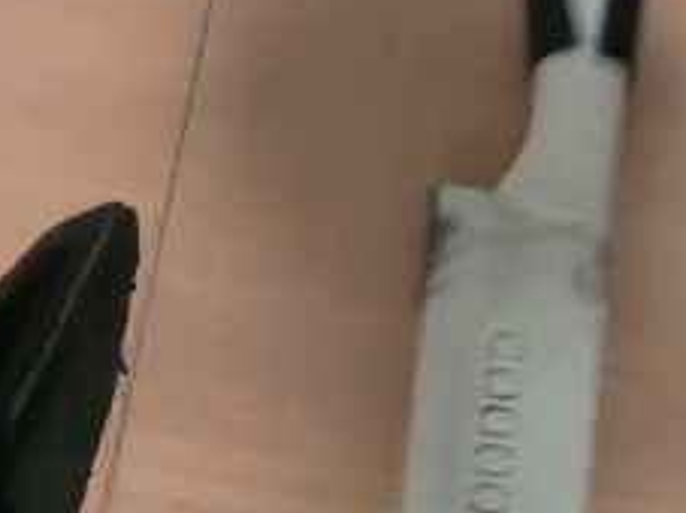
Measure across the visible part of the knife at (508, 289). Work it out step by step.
Actual span ≈ 4.6 cm
Endpoints: (427, 281), (604, 300)
Span in the image = √((604 - 427)² + (300 - 281)²) = 178 px
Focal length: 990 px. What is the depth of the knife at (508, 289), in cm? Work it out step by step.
Depth = focal length · actual span / span in the image = 990 · 4.6 / 178 = 25.6 cm
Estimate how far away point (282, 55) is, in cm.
28.5
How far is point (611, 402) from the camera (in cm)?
25.3
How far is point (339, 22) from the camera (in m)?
0.288
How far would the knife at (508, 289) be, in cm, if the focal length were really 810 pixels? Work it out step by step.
Depth = focal length · actual span / span in the image = 810 · 4.6 / 178 = 20.9 cm
